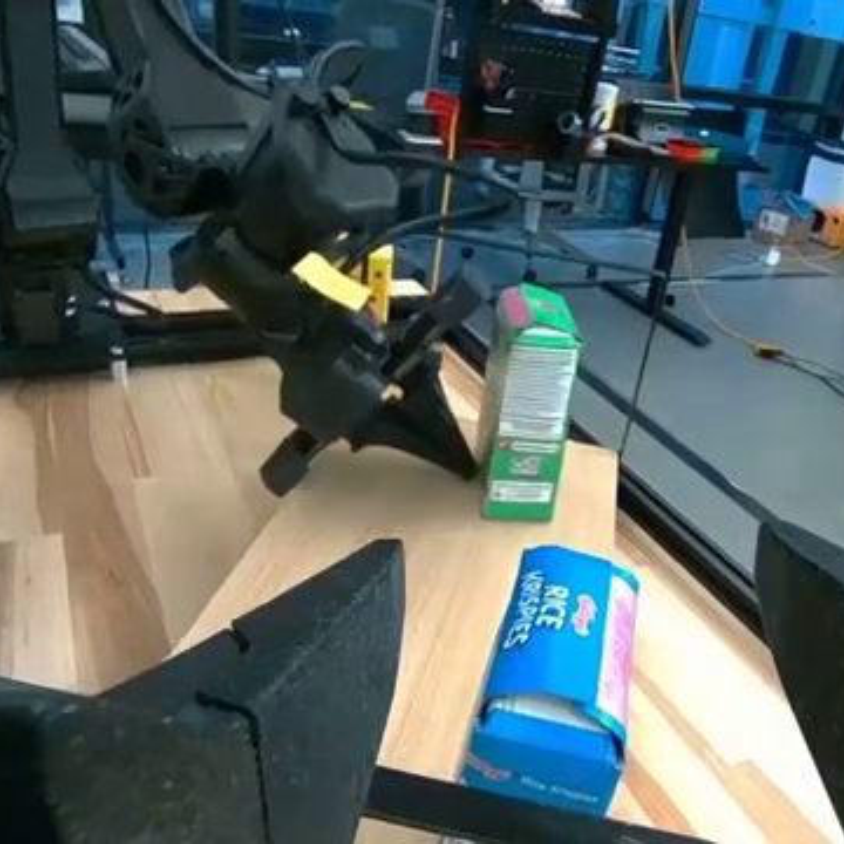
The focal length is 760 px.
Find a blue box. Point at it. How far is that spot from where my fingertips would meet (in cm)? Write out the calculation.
Where the fingertips would meet: at (586, 552), depth ~ 10.9 cm
Blue box: at (549, 737), depth ~ 17.4 cm
Ahead = object depth - fingertip depth = 17.4 - 10.9 = 6.5 cm
Right of the fingertips ~ -0.2 cm
Down from the fingertips ~ 5.4 cm
Distance = sqrt(ahead**2 + right**2 + down**2) = sqrt(6.5**2 + (-0.2)**2 + 5.4**2) = 8.5 cm
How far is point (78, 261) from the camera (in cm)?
61.3
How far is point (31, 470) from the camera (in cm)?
51.3
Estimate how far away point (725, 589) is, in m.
0.492
